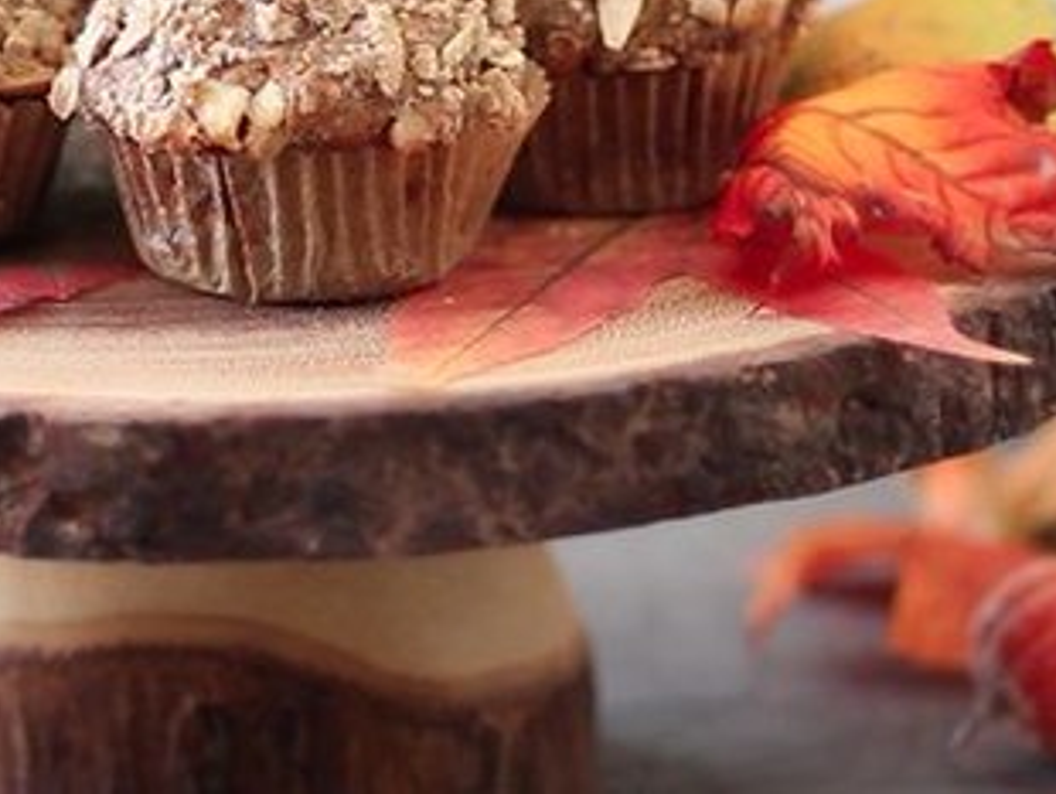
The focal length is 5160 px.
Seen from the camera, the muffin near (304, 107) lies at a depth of 0.747 meters.
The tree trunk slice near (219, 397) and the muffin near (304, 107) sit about 0.051 meters from each other.
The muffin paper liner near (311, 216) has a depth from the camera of 0.754 meters.
